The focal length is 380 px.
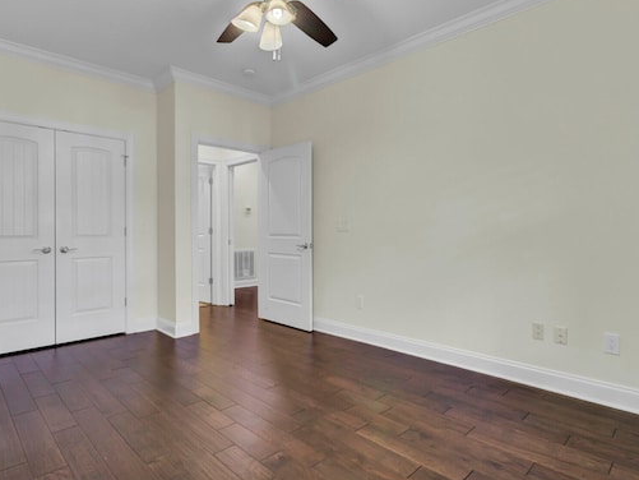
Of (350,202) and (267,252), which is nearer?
(350,202)

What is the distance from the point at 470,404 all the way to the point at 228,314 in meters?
3.42

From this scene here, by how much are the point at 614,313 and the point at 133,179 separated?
443cm

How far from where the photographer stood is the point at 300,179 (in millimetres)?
4274

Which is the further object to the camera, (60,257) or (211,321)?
(211,321)

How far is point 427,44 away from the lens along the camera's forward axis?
10.4ft

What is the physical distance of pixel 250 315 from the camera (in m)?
5.01

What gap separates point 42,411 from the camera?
247 cm

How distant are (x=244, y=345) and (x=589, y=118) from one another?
10.9ft

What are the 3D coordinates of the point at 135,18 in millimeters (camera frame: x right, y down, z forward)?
(-1424, -1727, 2997)

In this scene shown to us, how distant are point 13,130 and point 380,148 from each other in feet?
10.9

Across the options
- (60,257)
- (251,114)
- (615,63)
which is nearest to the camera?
(615,63)

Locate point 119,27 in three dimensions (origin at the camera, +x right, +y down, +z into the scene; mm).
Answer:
(-1623, -1732, 3140)

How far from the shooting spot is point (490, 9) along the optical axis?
9.04 feet

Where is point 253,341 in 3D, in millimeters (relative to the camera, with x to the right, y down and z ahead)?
(-650, 1000, 3875)

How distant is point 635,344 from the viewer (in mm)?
2264

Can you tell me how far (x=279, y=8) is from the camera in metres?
2.24

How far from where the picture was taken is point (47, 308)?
12.3 ft

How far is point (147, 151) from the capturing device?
4324mm

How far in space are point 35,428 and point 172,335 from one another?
71.6 inches

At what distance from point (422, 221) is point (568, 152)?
3.87 ft

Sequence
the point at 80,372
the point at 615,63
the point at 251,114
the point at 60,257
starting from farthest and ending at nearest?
1. the point at 251,114
2. the point at 60,257
3. the point at 80,372
4. the point at 615,63
